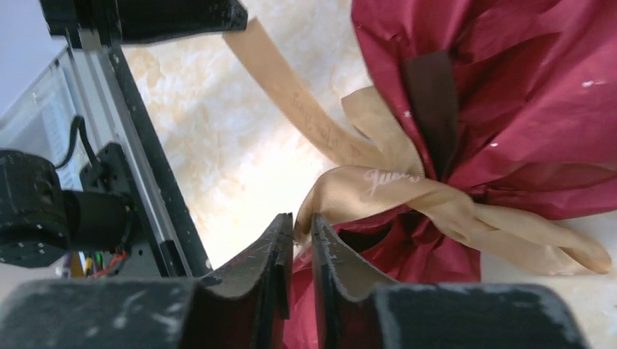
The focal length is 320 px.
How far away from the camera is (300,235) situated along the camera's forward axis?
0.15 m

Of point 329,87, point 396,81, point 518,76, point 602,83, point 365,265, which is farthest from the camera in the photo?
point 329,87

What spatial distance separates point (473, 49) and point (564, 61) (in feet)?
0.20

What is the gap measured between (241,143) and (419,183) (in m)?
0.21

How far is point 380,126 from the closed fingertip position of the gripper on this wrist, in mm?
80

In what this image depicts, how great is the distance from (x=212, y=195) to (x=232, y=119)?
0.262ft

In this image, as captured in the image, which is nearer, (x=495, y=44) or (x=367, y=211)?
(x=367, y=211)

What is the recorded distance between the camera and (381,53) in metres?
0.18

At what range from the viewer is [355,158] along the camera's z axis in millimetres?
222

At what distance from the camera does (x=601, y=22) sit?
0.12m

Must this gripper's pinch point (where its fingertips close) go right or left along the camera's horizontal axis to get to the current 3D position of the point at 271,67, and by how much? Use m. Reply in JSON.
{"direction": "left", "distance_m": 0.022}

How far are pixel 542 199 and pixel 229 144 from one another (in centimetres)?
26.0

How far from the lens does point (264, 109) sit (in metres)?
0.31

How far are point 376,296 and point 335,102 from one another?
0.847 ft

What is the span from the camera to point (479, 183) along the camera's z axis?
0.478ft

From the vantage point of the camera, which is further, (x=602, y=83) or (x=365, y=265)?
(x=602, y=83)

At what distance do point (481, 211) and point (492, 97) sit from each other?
0.05 m

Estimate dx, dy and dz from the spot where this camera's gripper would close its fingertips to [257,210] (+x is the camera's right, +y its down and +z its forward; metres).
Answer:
(-0.043, 0.011, 0.145)

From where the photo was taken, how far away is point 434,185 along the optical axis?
0.14m

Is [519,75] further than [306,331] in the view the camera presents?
No

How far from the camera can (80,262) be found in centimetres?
37.8

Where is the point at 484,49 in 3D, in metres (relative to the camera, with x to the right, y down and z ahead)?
(0.099, -0.072, 0.176)

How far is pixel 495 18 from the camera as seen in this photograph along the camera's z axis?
178 mm

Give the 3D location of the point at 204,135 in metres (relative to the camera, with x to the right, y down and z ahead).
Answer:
(-0.111, -0.044, 0.335)

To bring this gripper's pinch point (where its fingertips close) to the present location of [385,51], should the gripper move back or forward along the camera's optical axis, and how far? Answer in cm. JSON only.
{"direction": "forward", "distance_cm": 3.2}

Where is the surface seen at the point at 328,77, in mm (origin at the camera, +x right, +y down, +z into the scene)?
(18, -90, 287)

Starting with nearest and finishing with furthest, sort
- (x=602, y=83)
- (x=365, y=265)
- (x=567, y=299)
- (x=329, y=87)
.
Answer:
(x=365, y=265) < (x=602, y=83) < (x=567, y=299) < (x=329, y=87)
